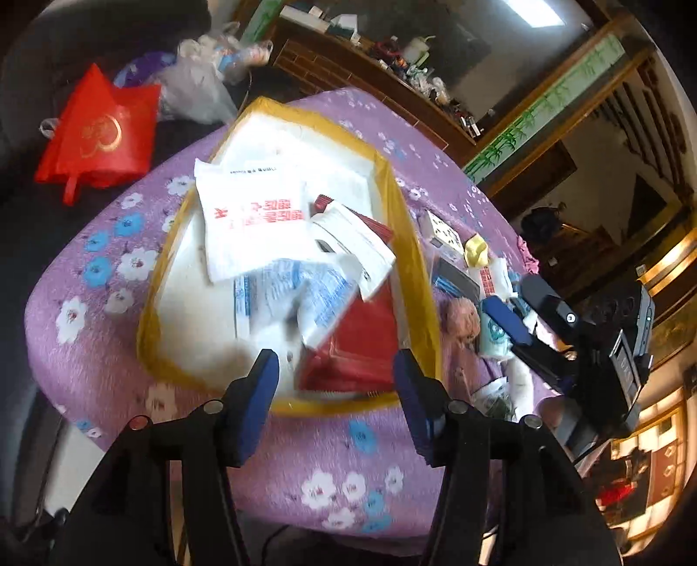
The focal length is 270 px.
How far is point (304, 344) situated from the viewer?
14.6 centimetres

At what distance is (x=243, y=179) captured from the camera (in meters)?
0.148

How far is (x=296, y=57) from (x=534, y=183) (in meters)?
3.809

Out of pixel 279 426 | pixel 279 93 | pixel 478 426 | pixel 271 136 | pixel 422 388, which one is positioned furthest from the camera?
pixel 279 93

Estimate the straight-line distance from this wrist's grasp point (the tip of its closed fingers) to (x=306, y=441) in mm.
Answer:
63

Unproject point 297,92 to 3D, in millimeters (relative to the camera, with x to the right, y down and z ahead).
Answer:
(-183, -926, 1035)

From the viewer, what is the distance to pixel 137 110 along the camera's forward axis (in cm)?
38.8

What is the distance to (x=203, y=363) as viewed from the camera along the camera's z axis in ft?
0.417

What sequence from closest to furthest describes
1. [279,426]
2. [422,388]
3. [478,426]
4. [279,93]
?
1. [478,426]
2. [422,388]
3. [279,426]
4. [279,93]

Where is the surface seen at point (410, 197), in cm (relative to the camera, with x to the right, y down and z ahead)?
(10.7, -12.7, 36.5)

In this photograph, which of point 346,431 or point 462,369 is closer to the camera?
point 346,431

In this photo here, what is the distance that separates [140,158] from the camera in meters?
0.424

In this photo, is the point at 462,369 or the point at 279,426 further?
the point at 462,369

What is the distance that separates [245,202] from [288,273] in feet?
0.164

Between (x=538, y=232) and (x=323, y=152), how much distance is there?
3.404 m

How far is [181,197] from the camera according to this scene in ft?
0.572

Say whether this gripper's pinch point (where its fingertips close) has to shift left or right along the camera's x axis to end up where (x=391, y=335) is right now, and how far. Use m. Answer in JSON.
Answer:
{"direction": "right", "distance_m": 0.042}

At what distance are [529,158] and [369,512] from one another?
1.613 meters

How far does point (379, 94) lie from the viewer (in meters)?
1.011

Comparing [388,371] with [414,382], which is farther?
[388,371]

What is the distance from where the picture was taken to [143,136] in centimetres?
41.8

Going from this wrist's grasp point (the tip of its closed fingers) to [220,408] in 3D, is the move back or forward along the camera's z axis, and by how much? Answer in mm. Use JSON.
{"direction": "back", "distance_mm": 56}

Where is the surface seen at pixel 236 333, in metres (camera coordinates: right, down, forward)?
(-0.056, 0.027, 0.143)

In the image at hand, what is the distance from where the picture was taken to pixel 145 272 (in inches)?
5.35

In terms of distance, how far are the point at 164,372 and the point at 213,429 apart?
0.161 ft

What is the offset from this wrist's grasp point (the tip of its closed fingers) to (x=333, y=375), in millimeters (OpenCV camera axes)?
(-1, 21, 30)

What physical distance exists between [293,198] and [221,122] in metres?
0.833
